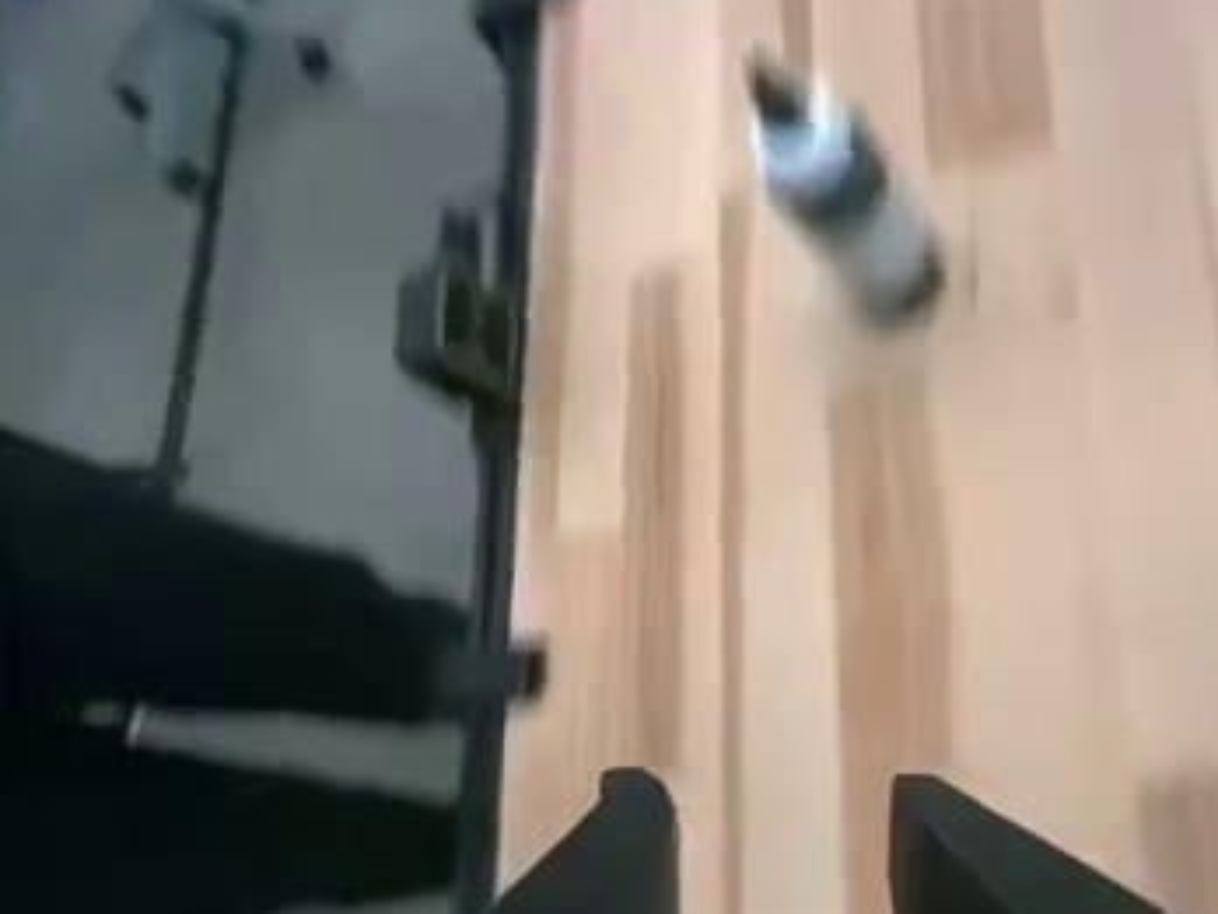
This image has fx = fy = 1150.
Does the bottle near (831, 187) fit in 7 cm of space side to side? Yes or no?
Yes.
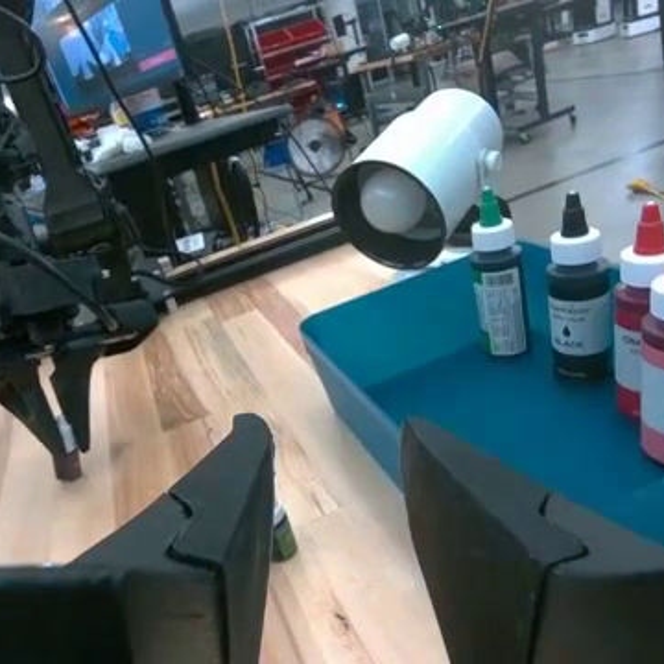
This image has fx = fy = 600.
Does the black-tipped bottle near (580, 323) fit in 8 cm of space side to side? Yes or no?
Yes.
